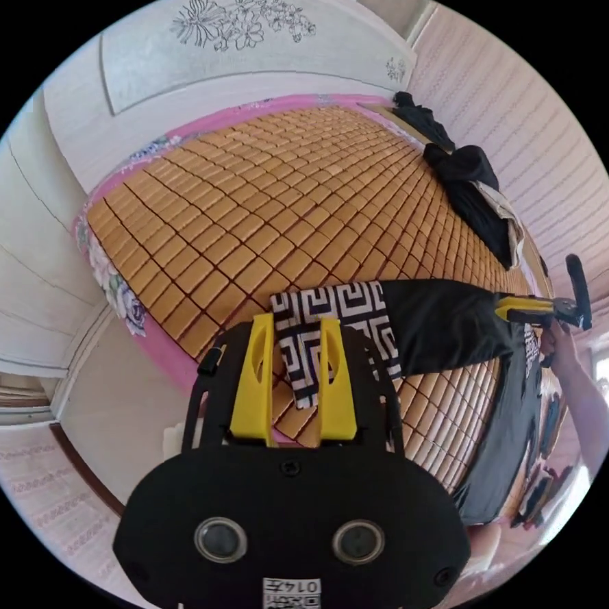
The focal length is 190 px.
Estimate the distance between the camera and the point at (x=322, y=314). 0.20 meters.
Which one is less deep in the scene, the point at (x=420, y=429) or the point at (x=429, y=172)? The point at (x=420, y=429).
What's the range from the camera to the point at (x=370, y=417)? 0.06 meters.
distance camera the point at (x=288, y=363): 0.17 meters.
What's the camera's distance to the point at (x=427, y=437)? 0.19 meters.
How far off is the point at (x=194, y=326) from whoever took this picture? 0.17 meters.
